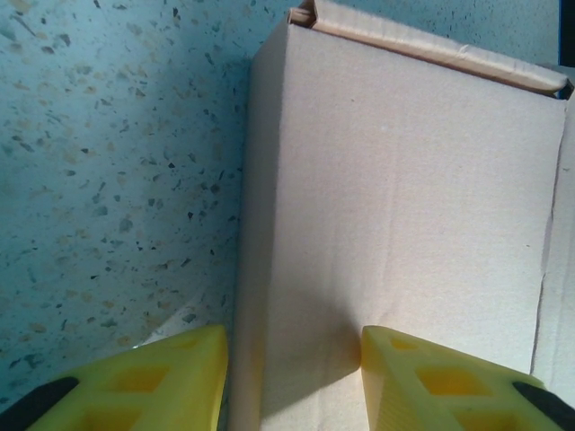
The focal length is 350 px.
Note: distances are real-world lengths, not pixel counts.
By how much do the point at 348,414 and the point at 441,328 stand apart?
3.8cm

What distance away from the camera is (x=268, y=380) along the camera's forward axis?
85mm

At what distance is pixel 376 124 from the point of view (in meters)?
0.09

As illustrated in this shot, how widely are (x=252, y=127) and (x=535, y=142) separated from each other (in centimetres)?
9.2

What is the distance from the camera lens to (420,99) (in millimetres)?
97

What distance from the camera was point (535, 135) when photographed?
113 mm

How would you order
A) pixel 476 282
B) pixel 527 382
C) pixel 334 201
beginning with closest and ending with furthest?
pixel 527 382
pixel 334 201
pixel 476 282

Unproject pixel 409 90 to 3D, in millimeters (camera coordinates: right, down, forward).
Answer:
(34, -34, 96)

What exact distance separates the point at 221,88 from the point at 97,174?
4.6 centimetres

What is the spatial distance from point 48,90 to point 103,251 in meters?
0.04

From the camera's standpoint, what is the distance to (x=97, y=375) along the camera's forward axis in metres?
0.07

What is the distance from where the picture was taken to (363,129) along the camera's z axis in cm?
9.1

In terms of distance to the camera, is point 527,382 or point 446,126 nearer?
point 527,382

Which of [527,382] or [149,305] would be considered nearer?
[527,382]

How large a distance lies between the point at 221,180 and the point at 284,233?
37 mm

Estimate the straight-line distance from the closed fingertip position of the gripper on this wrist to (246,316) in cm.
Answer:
1.6

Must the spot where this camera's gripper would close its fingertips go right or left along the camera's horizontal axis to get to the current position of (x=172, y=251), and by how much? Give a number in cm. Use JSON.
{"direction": "left", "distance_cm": 3.5}

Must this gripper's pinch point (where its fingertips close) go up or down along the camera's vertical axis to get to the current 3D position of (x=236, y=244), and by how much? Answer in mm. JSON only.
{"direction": "up", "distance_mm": 24}

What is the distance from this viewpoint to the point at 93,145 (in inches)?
3.35

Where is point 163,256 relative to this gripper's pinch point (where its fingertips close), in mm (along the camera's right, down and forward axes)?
(-37, -22, 7)

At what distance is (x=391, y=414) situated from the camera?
66 millimetres

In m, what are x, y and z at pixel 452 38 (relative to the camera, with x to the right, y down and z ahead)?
(0.106, -0.114, 0.222)

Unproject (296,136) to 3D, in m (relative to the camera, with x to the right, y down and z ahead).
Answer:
(0.002, -0.019, 0.085)

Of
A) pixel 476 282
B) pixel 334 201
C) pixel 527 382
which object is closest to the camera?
pixel 527 382

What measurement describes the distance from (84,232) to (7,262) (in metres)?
0.02

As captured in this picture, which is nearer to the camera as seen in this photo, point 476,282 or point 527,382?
point 527,382

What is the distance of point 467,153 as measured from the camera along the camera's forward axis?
10.5 centimetres
